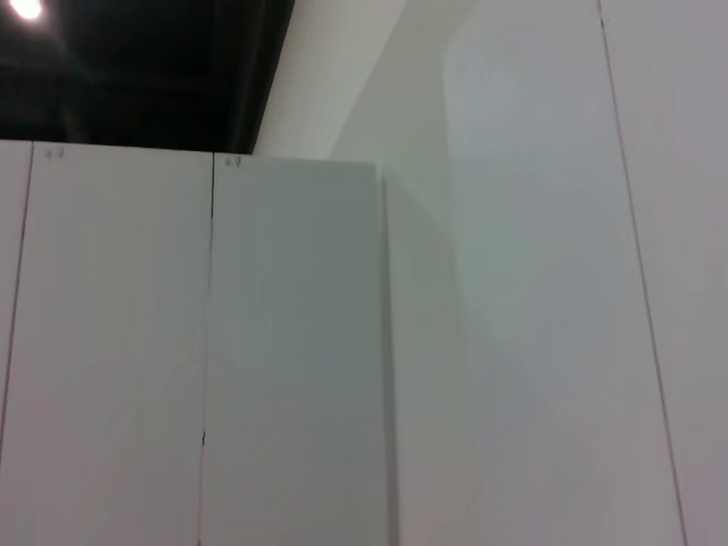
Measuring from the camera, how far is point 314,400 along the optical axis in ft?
4.515

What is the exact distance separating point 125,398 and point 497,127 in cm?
86.1

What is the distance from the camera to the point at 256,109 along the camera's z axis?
298.8 centimetres

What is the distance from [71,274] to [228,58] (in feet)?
7.315

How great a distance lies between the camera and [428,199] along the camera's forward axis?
1250 mm

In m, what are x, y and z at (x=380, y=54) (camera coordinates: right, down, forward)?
(0.020, -0.499, 1.558)

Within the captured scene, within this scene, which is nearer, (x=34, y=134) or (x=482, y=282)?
(x=482, y=282)

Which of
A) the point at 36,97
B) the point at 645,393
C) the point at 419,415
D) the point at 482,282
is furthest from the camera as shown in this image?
the point at 36,97

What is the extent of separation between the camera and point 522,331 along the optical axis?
2.824 feet

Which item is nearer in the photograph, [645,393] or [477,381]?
[645,393]

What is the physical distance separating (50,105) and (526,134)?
130.86 inches

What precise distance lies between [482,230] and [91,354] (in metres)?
0.806

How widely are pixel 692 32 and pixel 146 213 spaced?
1.084 metres

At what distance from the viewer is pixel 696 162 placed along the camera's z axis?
0.606m

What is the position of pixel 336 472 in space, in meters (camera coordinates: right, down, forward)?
(-0.069, 0.387, 1.352)

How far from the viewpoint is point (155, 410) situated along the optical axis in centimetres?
132.2

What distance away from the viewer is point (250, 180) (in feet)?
4.789

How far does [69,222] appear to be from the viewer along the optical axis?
4.489 ft

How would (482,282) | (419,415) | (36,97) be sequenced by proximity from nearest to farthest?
(482,282), (419,415), (36,97)

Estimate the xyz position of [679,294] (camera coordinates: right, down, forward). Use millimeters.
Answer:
(275, 17, 620)

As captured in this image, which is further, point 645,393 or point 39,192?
point 39,192

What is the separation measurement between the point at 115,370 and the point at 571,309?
0.914 metres

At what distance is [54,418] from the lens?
1.289 meters
